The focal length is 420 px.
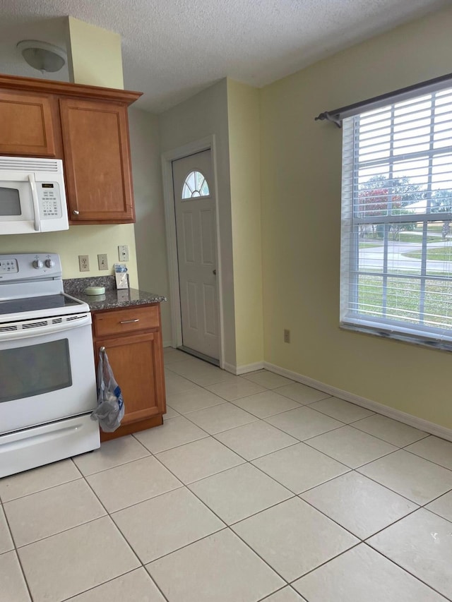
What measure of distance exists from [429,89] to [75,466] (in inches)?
113

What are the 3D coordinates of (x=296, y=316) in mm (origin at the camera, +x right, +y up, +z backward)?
(582, -129, -3488)

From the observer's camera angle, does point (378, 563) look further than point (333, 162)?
No

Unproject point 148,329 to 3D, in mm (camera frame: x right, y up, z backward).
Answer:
(-482, -176, -2627)

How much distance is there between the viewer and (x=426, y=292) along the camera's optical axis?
8.35 feet

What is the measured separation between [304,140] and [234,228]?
34.5 inches

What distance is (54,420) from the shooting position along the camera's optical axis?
2307 millimetres

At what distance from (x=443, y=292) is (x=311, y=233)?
109cm

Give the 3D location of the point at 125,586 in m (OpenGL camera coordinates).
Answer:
(-0.37, -1.04, -1.53)

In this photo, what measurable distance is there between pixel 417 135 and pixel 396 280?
871mm

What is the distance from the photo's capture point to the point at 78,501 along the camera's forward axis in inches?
79.6

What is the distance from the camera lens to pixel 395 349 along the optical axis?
8.92 ft

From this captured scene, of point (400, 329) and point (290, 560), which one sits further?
point (400, 329)

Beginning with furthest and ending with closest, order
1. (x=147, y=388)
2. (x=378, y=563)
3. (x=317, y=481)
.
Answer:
1. (x=147, y=388)
2. (x=317, y=481)
3. (x=378, y=563)

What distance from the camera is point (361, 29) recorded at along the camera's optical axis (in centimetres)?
256

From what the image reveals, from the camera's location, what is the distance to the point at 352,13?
7.89 ft

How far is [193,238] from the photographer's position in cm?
418

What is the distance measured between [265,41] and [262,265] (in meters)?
1.71

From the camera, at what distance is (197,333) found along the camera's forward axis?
14.2 ft

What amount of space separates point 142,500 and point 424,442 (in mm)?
1633

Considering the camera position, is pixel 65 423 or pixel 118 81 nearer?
pixel 65 423

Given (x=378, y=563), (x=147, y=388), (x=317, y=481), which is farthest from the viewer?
(x=147, y=388)

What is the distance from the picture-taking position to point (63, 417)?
7.64 ft
